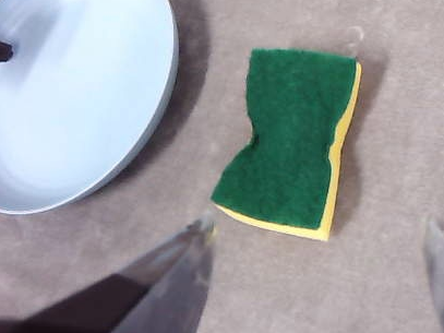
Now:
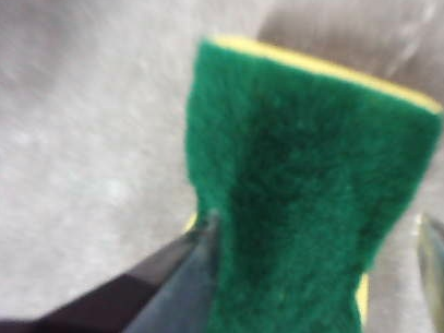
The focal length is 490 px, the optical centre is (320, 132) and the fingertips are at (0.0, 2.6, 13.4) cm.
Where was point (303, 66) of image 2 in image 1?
[294, 49]
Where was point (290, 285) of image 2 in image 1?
[292, 141]
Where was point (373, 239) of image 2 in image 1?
[332, 121]
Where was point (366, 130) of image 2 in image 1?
[322, 70]
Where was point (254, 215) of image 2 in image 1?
[275, 114]
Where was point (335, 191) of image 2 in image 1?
[311, 99]
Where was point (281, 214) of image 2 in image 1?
[287, 110]
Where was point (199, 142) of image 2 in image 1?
[251, 93]
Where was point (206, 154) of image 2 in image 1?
[254, 96]
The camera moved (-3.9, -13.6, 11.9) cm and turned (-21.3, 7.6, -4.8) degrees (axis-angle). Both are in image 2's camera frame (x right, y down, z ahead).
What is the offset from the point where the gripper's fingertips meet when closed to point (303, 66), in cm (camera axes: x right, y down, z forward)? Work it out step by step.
Same point in image 1: (294, 49)
Lens distortion: small
With the camera's turn undone = (294, 49) rotated by (21.3, -7.6, 4.8) degrees = (235, -170)
Shift in y = -170 - 66 = -236 px
Pixels from centre = -170 - 132 = -302 px
Depth = (focal length × move down - pixels from centre × move ahead) / shift = (490 × (-13.6) - (-302) × 11.9) / (-236) = (-6664 - (-3593.8)) / (-236) = -3070.2 / (-236) = 13.0 cm
Right of the camera = (x - centre x) × depth / focal length = (303 - 320) × 13.0 / 490 = -0.5 cm
Down from the camera = (y - centre y) × depth / focal length = (66 - 132) × 13.0 / 490 = -1.8 cm
Offset = (right, down, depth) - fingertips = (-0.5, -1.8, 13.0) - (0.0, 2.6, 13.4) = (-0.5, -4.4, -0.4) cm
Between the fingers? no
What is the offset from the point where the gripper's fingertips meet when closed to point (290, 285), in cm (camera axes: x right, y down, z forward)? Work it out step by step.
Same point in image 1: (292, 141)
Lens distortion: small
With the camera's turn undone = (292, 141) rotated by (21.3, -7.6, 4.8) degrees = (228, -56)
Shift in y = -56 - 285 = -341 px
Pixels from centre = -56 - 132 = -188 px
Depth = (focal length × move down - pixels from centre × move ahead) / shift = (490 × (-13.6) - (-188) × 11.9) / (-341) = (-6664 - (-2237.2)) / (-341) = -4426.8 / (-341) = 13.0 cm
Right of the camera = (x - centre x) × depth / focal length = (290 - 320) × 13.0 / 490 = -0.8 cm
Down from the camera = (y - centre y) × depth / focal length = (285 - 132) × 13.0 / 490 = 4.1 cm
Offset = (right, down, depth) - fingertips = (-0.8, 4.1, 13.0) - (0.0, 2.6, 13.4) = (-0.8, 1.5, -0.4) cm
Between the fingers? maybe
